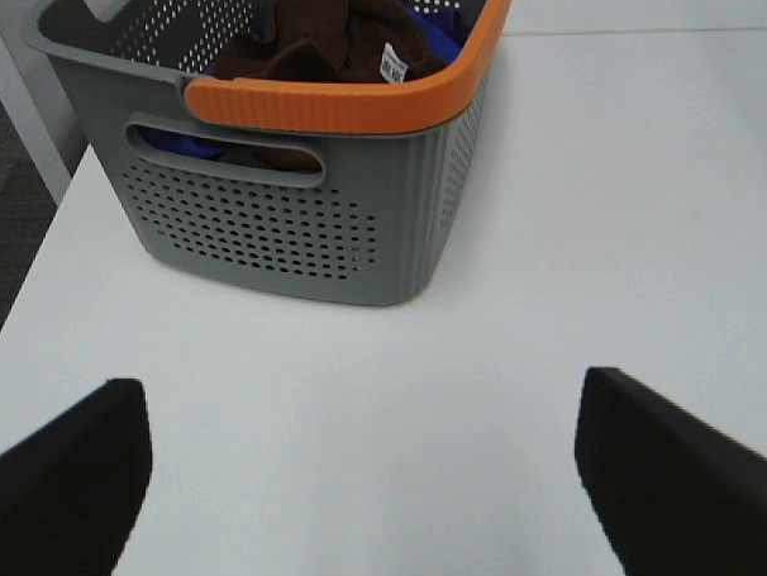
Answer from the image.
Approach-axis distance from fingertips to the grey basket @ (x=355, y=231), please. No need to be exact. 0.26 metres
